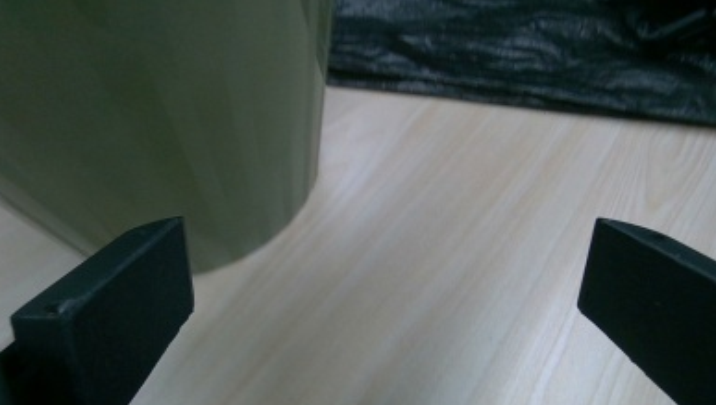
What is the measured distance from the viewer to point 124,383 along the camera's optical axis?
0.208ft

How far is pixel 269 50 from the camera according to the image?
129mm

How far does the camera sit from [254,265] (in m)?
0.214

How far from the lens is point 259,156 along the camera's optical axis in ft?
0.535

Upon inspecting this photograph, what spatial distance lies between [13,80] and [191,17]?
0.146 ft

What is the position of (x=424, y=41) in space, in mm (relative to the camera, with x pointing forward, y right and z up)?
(330, 55, 132)

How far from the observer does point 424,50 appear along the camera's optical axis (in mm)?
323

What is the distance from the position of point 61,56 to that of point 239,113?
5.3 cm

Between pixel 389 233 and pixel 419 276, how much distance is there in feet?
0.097

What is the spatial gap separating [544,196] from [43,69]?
0.245 m

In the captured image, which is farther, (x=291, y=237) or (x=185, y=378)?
(x=291, y=237)

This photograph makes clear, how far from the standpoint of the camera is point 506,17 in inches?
14.03

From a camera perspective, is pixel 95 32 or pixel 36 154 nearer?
pixel 95 32

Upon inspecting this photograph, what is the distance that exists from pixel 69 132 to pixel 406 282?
0.160 metres

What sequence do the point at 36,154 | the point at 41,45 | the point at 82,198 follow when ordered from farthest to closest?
the point at 82,198
the point at 36,154
the point at 41,45

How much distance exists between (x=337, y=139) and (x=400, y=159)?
4.4cm

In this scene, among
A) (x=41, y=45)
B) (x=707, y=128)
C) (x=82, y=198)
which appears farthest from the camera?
(x=707, y=128)

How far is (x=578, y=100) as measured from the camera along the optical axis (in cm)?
29.6

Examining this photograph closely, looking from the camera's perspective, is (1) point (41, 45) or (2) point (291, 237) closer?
(1) point (41, 45)

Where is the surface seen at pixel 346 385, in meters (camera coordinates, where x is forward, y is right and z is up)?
(0.183, -0.005, -0.084)

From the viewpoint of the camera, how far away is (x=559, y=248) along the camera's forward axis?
8.94 inches

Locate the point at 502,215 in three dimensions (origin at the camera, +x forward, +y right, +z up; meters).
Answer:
(0.238, 0.085, -0.008)

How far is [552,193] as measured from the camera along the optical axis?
0.818ft
